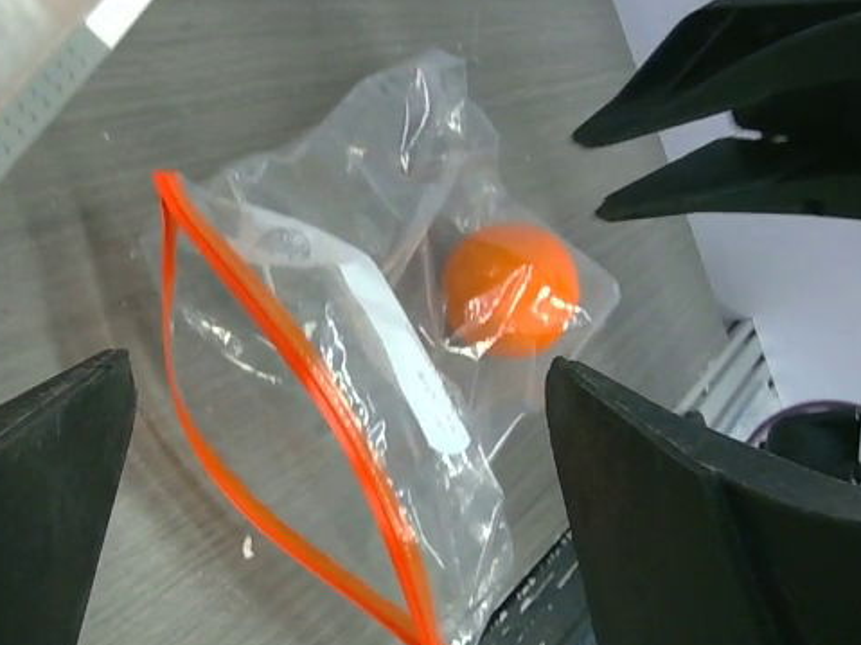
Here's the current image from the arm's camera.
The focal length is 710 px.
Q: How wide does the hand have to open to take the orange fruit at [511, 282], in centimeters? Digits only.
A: 7
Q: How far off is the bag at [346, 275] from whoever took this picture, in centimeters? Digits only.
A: 25
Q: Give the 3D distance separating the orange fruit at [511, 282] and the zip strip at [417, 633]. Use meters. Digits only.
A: 0.18
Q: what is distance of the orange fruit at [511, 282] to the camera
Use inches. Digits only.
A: 15
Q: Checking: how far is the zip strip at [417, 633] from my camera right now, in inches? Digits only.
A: 11
